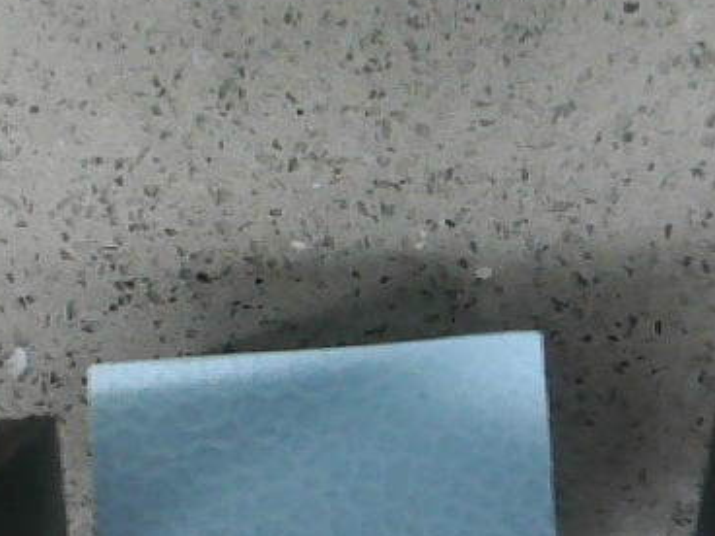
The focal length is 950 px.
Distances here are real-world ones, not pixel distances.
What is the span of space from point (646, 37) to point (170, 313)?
4.28 inches

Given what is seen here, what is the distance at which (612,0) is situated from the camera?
19.0 centimetres

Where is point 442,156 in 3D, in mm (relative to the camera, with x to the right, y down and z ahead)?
(17, -22, 188)

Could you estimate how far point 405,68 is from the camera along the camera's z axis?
0.190 metres

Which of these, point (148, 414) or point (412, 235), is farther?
point (412, 235)

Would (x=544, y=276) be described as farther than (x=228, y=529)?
Yes

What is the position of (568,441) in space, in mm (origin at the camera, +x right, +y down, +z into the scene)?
(40, 33, 181)

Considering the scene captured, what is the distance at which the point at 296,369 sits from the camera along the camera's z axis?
0.409 feet

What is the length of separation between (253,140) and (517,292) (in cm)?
6.0

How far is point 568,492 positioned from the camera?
0.180m

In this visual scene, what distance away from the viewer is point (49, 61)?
0.631ft

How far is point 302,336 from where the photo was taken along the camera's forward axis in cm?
18.5

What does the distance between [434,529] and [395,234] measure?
76mm

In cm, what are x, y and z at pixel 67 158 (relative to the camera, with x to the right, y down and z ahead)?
(-5.7, -2.2, 19.0)

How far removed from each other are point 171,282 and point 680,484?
0.343 feet

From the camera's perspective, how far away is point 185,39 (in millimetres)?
192

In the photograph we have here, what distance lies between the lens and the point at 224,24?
0.630 ft

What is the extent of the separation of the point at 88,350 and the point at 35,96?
0.170 feet

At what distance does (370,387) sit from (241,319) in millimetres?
66

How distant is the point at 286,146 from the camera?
18.9 cm

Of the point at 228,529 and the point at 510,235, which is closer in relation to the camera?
the point at 228,529
